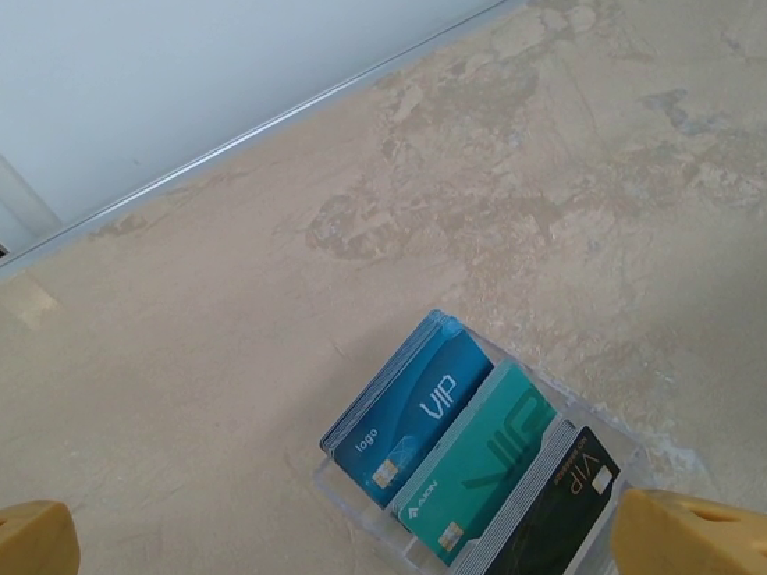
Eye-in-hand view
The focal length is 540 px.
1. What is the remaining forward travel for the fingers to reach the black card at [532, 560]?
8.2 cm.
2. How far away from the viewer does the teal credit card at [476, 462] sit?
23.4 cm.
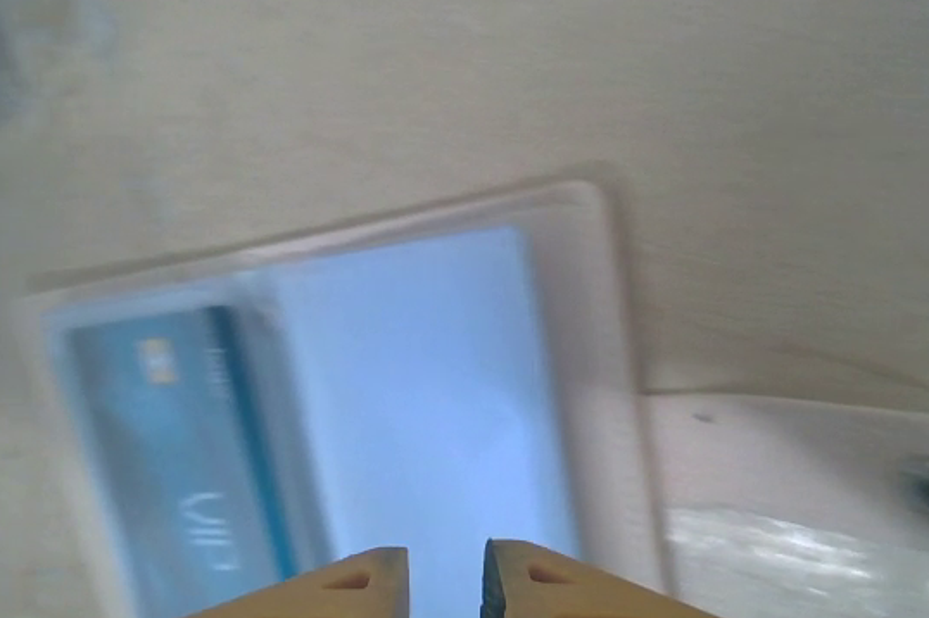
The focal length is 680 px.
3. What is the remaining forward travel for the fingers to reach the blue credit card at [164, 411]?
7.1 cm.
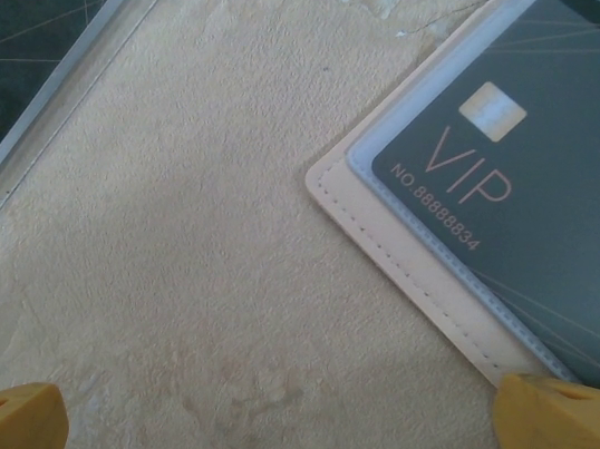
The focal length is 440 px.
4. What is the remaining forward travel for the fingers to reach the black card at [513, 168]?
2.4 cm.
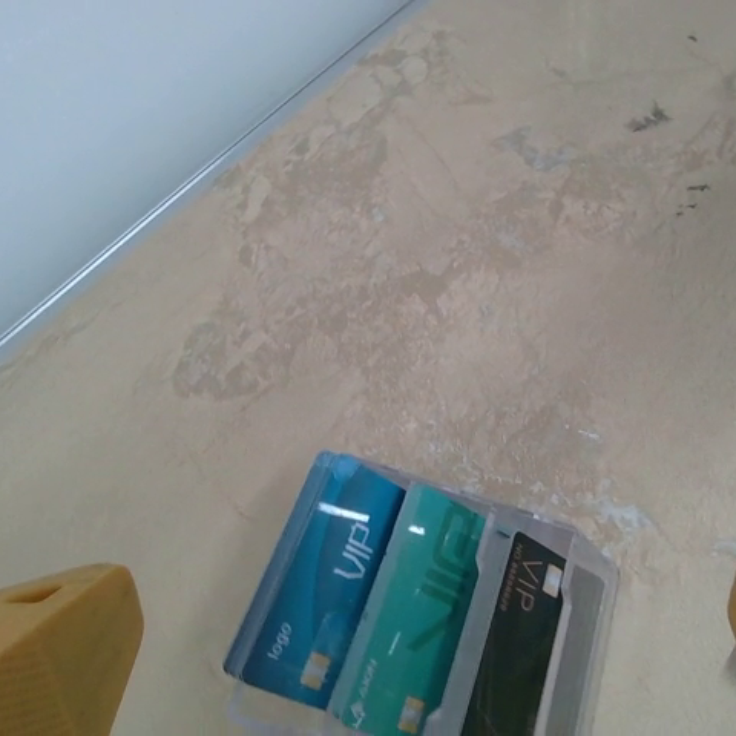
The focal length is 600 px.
5. What is the remaining forward travel for the fingers to reach the black card at [506, 698]?
6.5 cm.
